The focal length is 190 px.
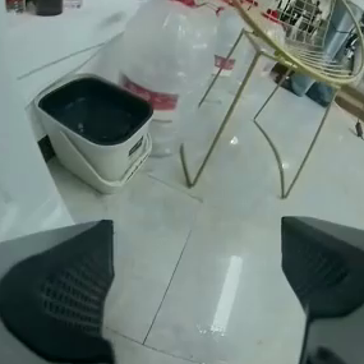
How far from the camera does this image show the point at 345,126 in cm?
128.8

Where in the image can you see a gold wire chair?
[295,36]

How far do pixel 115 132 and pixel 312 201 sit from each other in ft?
2.585

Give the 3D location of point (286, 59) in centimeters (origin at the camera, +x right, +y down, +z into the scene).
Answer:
(23.4, -26.0, 33.0)

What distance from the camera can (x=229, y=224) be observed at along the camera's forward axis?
0.598 metres

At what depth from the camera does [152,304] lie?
0.441 m

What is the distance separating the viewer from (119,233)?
50.9 cm

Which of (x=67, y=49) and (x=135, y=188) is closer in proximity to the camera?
(x=67, y=49)

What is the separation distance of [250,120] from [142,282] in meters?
0.870

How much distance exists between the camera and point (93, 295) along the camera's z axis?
0.253 feet

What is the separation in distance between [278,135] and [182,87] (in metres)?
0.697

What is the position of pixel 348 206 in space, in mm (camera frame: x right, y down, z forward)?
(777, 162, 762)

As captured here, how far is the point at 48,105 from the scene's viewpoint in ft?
1.289

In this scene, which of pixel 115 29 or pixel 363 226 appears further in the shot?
pixel 363 226

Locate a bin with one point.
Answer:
(99, 131)

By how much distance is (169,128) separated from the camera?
570mm

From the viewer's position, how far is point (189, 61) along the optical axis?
1.274 feet

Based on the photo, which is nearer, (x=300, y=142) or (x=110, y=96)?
(x=110, y=96)

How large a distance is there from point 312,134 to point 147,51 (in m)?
1.121
